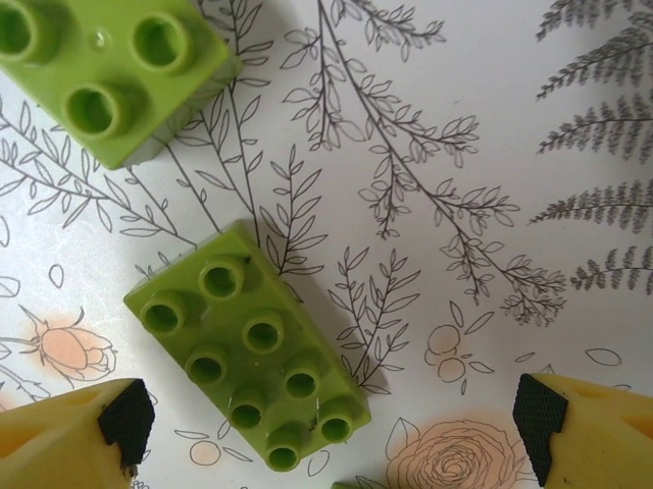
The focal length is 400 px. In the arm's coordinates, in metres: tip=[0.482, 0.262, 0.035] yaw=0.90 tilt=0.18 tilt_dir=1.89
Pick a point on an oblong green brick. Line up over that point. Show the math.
Oblong green brick: at (250, 357)
Where the gripper would land: (331, 378)
Offset right in the image: about -0.019 m
Offset up in the image: about 0.008 m
Image right, in the arm's axes = (cos(yaw), sin(yaw)) = (cos(0.90), sin(0.90)) = (0.622, 0.783)
Image up, in the arm's axes = (-sin(yaw), cos(yaw)) = (-0.783, 0.622)
Move = offset right * image right + offset up * image up = -0.019 * (0.622, 0.783) + 0.008 * (-0.783, 0.622) = (-0.018, -0.010) m
New position = tip + move = (0.482, 0.262) + (-0.018, -0.010) = (0.464, 0.252) m
Length of the move = sqrt((-0.018)^2 + (-0.010)^2) = 0.021 m
Lined up to begin with (within 0.02 m)? 0.021 >= 0.02, so no
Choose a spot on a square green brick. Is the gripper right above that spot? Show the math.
Square green brick: at (107, 66)
Where the gripper would land: (331, 378)
Offset right in the image: about -0.038 m
Offset up in the image: about 0.071 m
Image right, in the arm's axes = (cos(yaw), sin(yaw)) = (cos(0.90), sin(0.90)) = (0.622, 0.783)
Image up, in the arm's axes = (-sin(yaw), cos(yaw)) = (-0.783, 0.622)
Move = offset right * image right + offset up * image up = -0.038 * (0.622, 0.783) + 0.071 * (-0.783, 0.622) = (-0.079, 0.014) m
New position = tip + move = (0.482, 0.262) + (-0.079, 0.014) = (0.403, 0.276) m
Length of the move = sqrt((-0.079)^2 + 0.014^2) = 0.080 m
Lined up (within 0.02 m)? 0.080 >= 0.02, so no
